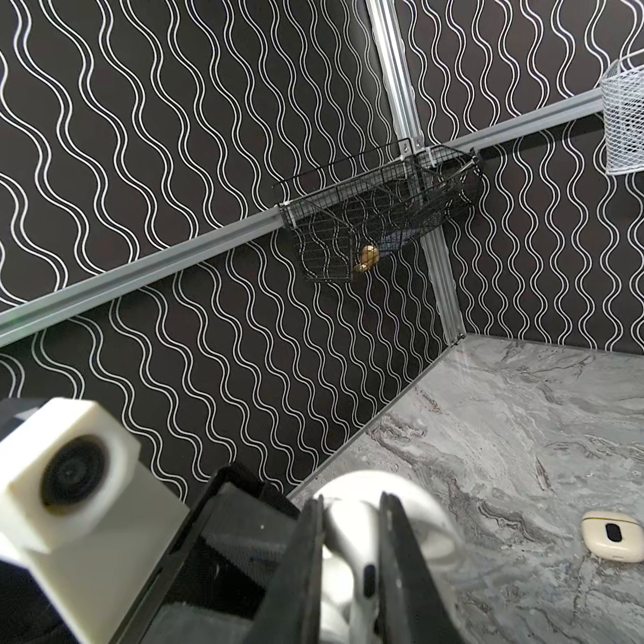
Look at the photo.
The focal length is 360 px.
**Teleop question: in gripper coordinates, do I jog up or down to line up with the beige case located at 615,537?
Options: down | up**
down

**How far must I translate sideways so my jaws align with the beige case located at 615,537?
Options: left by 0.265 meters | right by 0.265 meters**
right by 0.265 meters

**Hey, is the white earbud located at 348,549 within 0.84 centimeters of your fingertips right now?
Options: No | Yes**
No

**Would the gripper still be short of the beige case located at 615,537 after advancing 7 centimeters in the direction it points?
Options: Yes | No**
Yes

